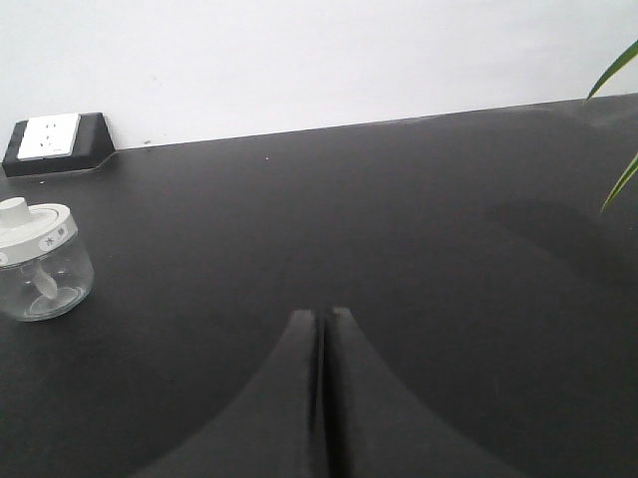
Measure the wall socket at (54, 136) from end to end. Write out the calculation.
Actual size: about 8.9 cm
Edge pixels: (22, 139), (76, 134)
Size in the image = sqrt((76 - 22)^2 + (139 - 134)^2) = 54 px
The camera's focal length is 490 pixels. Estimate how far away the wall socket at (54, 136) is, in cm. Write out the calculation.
Distance from the camera = focal length * actual size / size in the image = 490 * 8.9 / 54 = 80.8 cm
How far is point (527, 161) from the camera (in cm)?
61.3
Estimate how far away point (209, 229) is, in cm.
54.8
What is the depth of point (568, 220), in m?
0.48
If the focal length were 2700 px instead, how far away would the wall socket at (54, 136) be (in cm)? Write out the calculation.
Distance from the camera = focal length * actual size / size in the image = 2700 * 8.9 / 54 = 445.0 cm
